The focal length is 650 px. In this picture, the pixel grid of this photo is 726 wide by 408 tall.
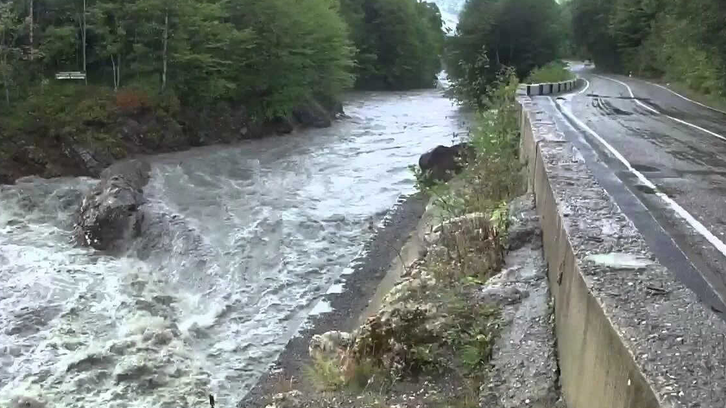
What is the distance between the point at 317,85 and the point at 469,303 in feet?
104

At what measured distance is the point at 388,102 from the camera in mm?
49177

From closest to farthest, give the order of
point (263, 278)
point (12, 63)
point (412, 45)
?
point (263, 278), point (12, 63), point (412, 45)

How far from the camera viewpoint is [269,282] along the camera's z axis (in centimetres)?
1373

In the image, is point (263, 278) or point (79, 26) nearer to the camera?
point (263, 278)

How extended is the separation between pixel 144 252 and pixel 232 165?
9.49 m

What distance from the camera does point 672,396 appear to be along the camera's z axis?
2588mm

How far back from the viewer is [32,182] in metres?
20.9

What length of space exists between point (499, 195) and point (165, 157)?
17.9m

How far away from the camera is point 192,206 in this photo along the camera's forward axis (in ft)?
61.6

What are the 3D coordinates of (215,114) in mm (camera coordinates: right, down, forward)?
(-6737, -4079, 29668)

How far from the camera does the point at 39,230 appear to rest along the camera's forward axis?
16827mm

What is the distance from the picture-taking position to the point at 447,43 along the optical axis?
4246 centimetres

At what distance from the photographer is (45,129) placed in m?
23.3

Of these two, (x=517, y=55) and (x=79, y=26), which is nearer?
(x=79, y=26)

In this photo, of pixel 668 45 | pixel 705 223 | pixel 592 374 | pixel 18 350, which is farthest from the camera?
pixel 668 45

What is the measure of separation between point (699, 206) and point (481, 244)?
8.78ft

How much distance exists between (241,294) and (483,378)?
8791 mm

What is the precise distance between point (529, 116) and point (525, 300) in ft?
22.7

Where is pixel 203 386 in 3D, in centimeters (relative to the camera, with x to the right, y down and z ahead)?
(-238, 272, 964)

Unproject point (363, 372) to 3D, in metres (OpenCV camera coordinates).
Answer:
(0.00, 1.54, 5.94)

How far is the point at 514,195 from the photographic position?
9.82m
